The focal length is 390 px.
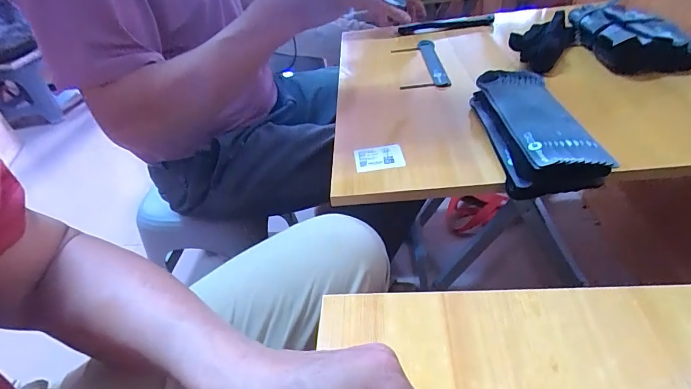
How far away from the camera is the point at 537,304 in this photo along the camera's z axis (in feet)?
1.000

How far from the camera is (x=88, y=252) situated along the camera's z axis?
310mm

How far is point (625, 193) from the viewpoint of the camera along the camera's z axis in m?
1.016

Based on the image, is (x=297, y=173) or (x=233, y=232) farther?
(x=233, y=232)

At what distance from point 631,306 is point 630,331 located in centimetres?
2.2

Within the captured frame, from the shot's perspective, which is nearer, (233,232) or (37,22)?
(37,22)

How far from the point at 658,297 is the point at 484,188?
0.584 feet

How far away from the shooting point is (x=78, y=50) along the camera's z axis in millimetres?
423

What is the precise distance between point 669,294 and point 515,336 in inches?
4.93

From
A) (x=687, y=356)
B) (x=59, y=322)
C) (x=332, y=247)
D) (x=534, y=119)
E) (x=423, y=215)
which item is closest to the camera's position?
(x=687, y=356)

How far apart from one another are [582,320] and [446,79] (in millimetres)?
455

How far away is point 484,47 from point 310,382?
3.109 ft

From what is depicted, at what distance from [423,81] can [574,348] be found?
0.479 metres

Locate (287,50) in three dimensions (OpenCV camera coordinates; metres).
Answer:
(-0.211, -0.524, 1.419)

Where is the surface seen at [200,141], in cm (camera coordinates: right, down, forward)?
(-22.8, -8.3, 61.4)

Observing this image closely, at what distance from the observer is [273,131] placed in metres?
0.661

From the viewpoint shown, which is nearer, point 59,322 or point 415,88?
point 59,322

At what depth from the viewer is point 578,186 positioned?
0.406m

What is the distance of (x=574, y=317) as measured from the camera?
292 mm

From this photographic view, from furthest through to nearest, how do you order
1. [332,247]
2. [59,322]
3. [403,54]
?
[403,54]
[332,247]
[59,322]

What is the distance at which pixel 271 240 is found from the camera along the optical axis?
0.410 m

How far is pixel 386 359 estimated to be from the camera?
0.194 m

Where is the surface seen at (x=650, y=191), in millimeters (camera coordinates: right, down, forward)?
(772, -9, 984)
